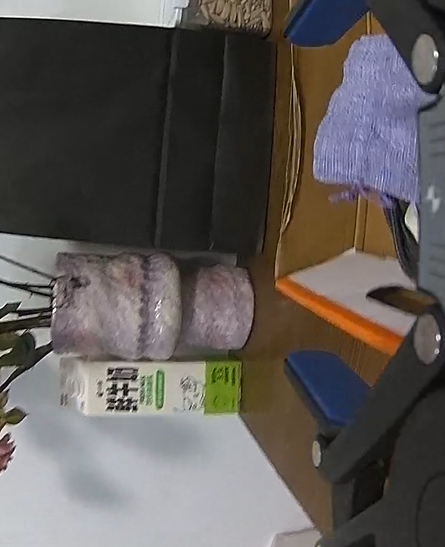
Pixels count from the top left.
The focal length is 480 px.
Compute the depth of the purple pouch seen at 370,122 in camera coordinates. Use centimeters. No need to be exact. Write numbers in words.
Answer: twenty-one centimetres
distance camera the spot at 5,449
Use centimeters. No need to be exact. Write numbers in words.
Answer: forty-four centimetres
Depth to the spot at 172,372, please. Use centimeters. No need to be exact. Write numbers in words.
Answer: sixty centimetres
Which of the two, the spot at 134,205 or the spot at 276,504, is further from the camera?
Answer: the spot at 276,504
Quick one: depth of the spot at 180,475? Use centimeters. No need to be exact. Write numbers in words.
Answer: seventy-six centimetres
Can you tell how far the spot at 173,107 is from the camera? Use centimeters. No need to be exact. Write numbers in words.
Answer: fifty-one centimetres
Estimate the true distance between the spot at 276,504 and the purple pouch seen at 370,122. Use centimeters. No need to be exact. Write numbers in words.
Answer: eighty centimetres
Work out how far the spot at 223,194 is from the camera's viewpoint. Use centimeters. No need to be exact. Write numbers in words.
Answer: fifty-five centimetres
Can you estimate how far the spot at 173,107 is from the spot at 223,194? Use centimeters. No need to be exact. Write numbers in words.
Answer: twelve centimetres
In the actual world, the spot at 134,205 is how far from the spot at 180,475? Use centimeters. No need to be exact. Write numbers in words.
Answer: forty-eight centimetres
